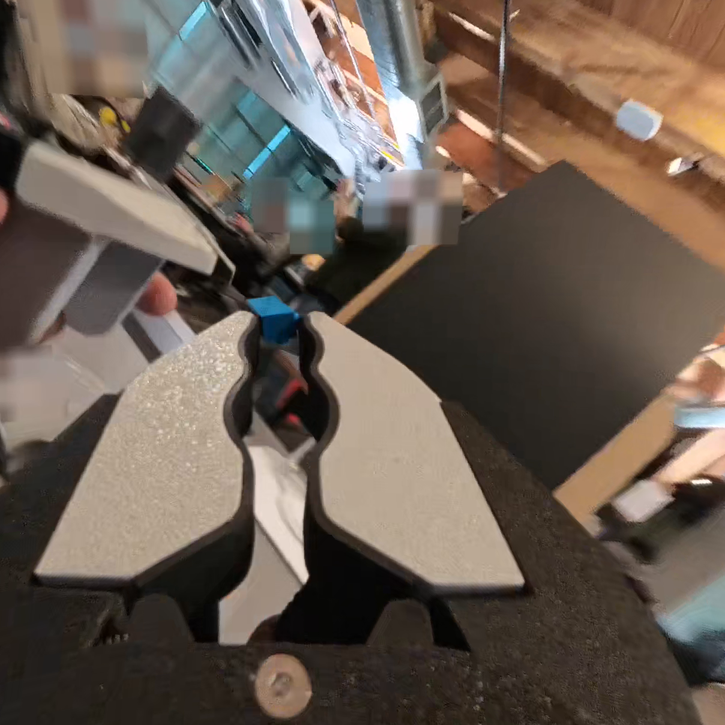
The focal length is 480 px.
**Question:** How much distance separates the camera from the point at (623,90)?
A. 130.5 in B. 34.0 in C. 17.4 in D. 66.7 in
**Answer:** A

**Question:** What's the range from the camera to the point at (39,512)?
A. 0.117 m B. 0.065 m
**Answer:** B

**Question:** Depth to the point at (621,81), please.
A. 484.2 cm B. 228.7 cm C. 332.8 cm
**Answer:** C

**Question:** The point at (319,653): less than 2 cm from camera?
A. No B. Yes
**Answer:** A

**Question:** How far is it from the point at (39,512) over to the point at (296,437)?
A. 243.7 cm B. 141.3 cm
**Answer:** A

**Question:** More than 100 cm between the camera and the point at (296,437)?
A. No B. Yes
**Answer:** B

